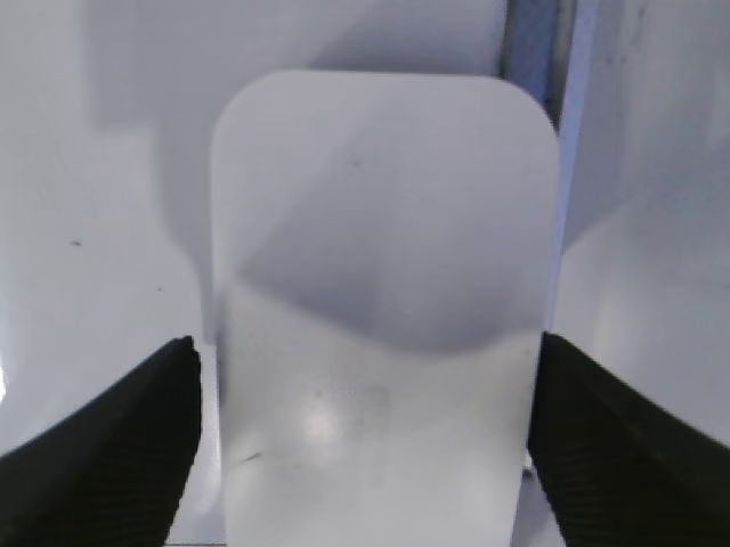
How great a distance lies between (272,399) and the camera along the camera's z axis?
4.30 inches

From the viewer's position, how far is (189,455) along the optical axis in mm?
112

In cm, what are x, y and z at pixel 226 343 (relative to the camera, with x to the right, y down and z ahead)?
(-2.7, 1.7, 10.6)

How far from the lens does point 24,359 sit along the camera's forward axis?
0.463 feet

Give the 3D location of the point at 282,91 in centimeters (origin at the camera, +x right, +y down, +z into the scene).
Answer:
(-1.5, -2.8, 9.7)

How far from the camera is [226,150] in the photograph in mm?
98

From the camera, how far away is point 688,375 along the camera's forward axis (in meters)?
0.160

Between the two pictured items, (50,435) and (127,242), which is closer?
(50,435)

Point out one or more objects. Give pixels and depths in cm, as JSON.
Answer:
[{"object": "white eraser", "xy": [382, 228], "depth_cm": 10.1}, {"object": "frame strip", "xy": [529, 34], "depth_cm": 11.7}]

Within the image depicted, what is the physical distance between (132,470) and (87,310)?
6.2cm

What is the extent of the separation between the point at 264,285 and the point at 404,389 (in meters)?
0.034

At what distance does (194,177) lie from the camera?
12.7cm

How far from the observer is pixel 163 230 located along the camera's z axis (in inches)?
5.15

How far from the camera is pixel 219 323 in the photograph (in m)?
0.106

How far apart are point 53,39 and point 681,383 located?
18.0 cm

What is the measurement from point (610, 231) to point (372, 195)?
7.6 cm

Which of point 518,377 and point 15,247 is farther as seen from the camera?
point 15,247

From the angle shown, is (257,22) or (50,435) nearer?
(50,435)
